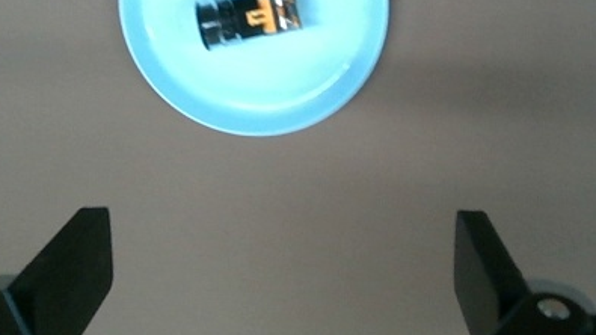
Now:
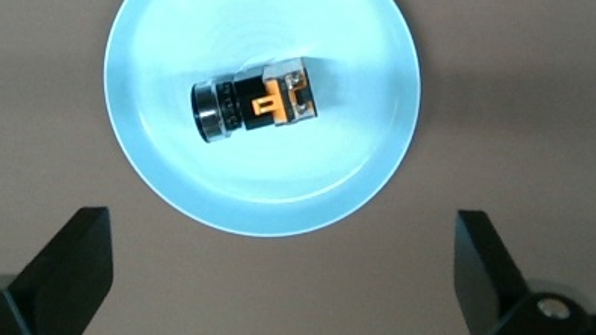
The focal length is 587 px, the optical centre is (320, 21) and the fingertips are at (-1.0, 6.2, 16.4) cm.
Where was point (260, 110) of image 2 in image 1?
[254, 22]
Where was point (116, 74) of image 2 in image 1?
out of view
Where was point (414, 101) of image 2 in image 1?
[380, 27]
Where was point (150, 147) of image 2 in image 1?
[158, 60]
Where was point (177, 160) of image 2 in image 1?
[181, 72]
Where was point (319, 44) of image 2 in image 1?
out of view
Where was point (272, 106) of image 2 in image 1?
[263, 18]
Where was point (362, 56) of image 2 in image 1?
out of view
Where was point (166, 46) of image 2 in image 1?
out of view
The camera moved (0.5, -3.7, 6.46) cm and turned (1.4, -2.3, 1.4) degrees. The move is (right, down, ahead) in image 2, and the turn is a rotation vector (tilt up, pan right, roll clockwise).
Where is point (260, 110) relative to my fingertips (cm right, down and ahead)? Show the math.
Match in image 1: (254, 22)
Lens distortion: small
Without the rotation = (254, 22) rotated by (-1.4, 2.3, -1.4) degrees = (278, 38)
Parallax in y = 38 − 110 = -72 px
Pixels from centre = 38 − 21 = 17 px
Depth = (focal length × move down − pixels from centre × move ahead) / parallax = (587 × (-3.7) − 17 × 6.46) / (-72) = (-2171.9 − 109.82) / (-72) = -2281.72 / (-72) = 31.7 cm
Right of the camera = (x − centre x) × depth / focal length = (260 − 320) × 31.7 / 587 = -3.2 cm
Down from the camera = (y − centre y) × depth / focal length = (110 − 21) × 31.7 / 587 = 4.8 cm
Offset = (right, down, depth) − fingertips = (-3.2, 4.8, 31.7) − (-1.0, 6.2, 16.4) = (-2.2, -1.4, 15.3) cm
Between the fingers? no
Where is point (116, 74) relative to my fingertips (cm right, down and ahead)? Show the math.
Match in image 1: out of view, so can't triangulate
Depth ≈ 34.7 cm
Right of the camera = (x − centre x) × depth / focal length = (116 − 320) × 34.7 / 587 = -12.1 cm
Down from the camera = (y − centre y) × depth / focal length = (74 − 21) × 34.7 / 587 = 3.1 cm
Offset = (right, down, depth) − fingertips = (-12.1, 3.1, 34.7) − (-1.0, 6.2, 16.4) = (-11.1, -3.1, 18.3) cm
Between the fingers? no
